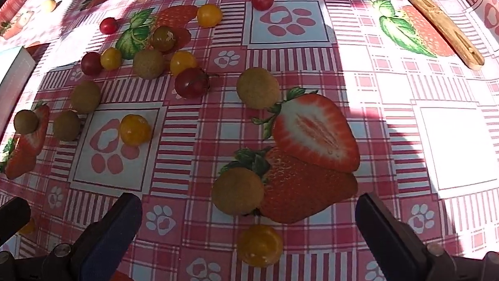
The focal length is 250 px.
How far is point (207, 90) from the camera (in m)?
0.170
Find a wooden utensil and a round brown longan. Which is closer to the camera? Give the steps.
Wooden utensil: at (426, 9), depth ~ 19.2 cm
Round brown longan: at (237, 190), depth ~ 12.0 cm
Comparison: 12.0 < 19.2
Answer: round brown longan
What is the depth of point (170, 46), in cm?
19.6
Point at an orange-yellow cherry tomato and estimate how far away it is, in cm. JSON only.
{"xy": [260, 244], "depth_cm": 11.0}
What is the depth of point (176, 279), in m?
0.117
